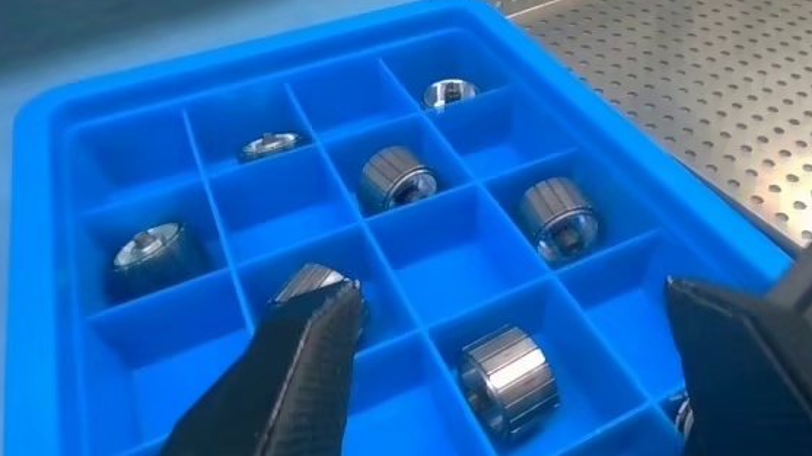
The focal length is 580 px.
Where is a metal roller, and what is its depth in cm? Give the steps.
Position in the image: (505, 376)
Edge pixels: (484, 337), (532, 428)
Apparent size = √((532 - 484)² + (428 - 337)²) = 103 px
True size ≈ 3.4 cm
Distance = focal length · true size / apparent size = 580 · 3.4 / 103 = 19.1 cm
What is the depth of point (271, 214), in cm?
26.4
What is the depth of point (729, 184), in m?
0.31
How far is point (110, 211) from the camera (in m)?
0.23
